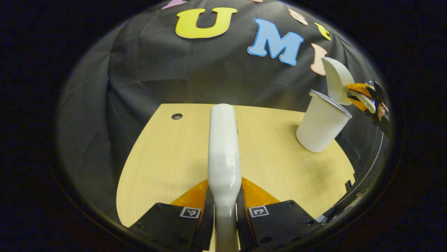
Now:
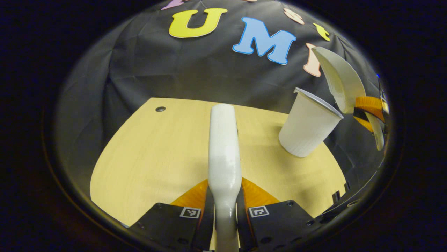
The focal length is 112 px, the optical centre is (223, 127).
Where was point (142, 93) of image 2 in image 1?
[151, 100]
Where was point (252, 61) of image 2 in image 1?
[266, 63]
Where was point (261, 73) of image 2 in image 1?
[274, 75]
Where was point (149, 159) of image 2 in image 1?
[186, 173]
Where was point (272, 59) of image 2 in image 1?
[283, 60]
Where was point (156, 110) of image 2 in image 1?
[172, 117]
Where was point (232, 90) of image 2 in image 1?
[248, 93]
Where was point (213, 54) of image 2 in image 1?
[228, 56]
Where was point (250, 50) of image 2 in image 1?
[264, 52]
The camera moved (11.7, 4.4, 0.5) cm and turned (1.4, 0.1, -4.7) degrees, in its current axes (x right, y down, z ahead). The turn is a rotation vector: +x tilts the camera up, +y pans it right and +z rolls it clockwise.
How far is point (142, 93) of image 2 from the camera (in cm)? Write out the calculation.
Match in image 1: (151, 100)
Lens distortion: too large to triangulate
Depth ~ 61.4 cm
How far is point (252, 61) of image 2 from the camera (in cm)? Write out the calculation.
Match in image 1: (266, 63)
Lens distortion: too large to triangulate
Depth ~ 54.9 cm
